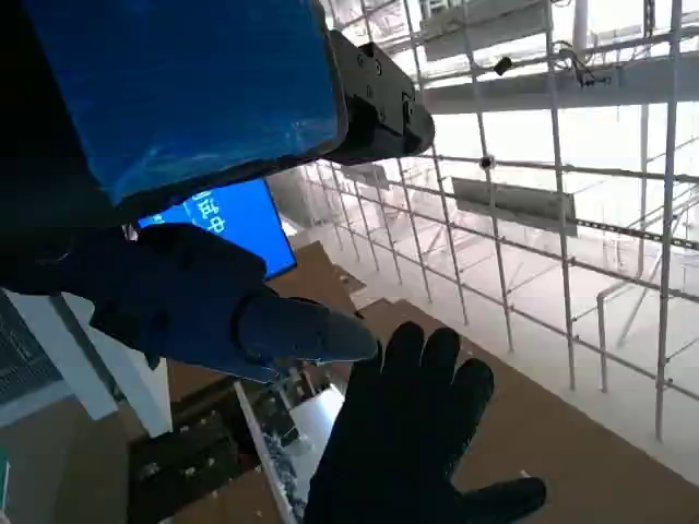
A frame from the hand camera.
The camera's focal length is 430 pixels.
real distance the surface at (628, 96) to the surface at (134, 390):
2.3 meters
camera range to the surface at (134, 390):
1.0 meters
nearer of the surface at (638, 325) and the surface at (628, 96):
The surface at (628, 96)
